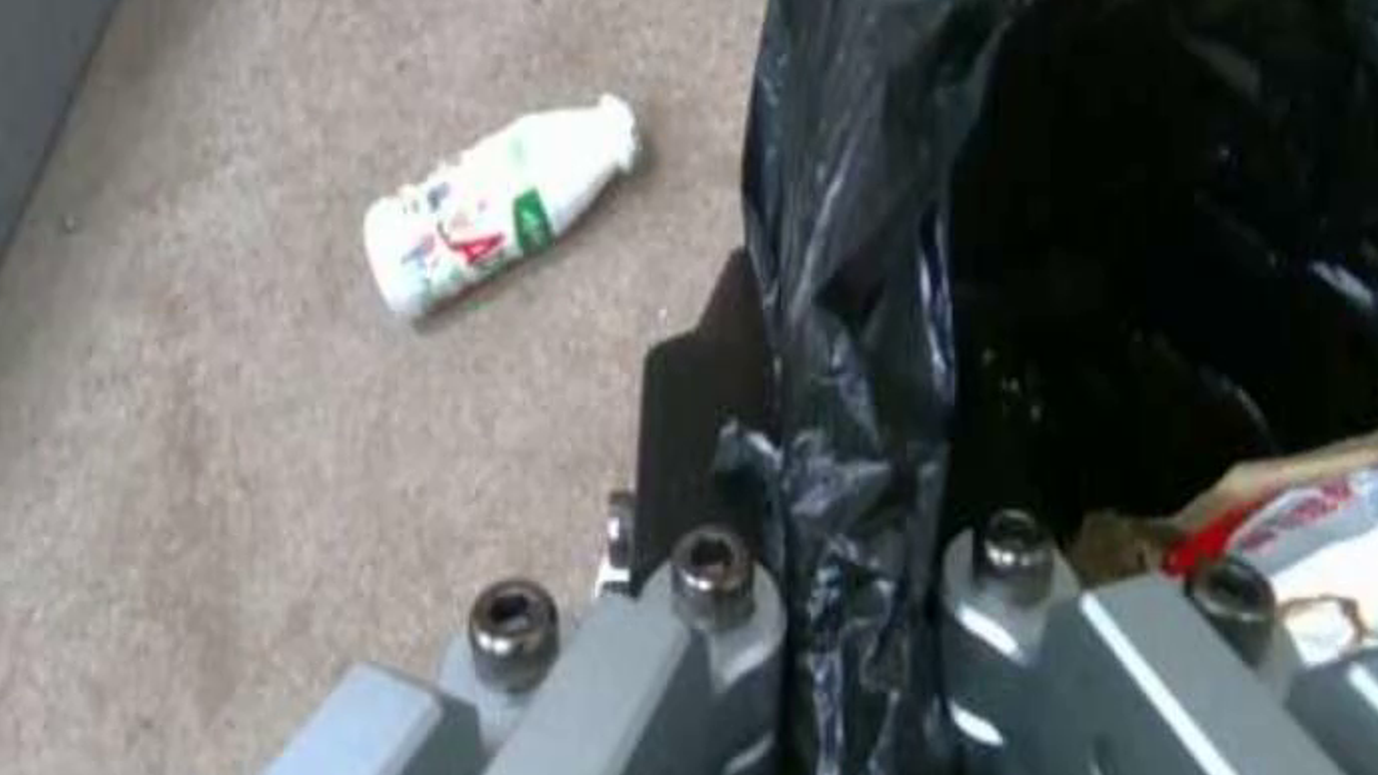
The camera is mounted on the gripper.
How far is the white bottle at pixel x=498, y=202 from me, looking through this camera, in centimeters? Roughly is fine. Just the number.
49
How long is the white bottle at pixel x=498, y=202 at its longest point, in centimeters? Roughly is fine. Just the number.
15
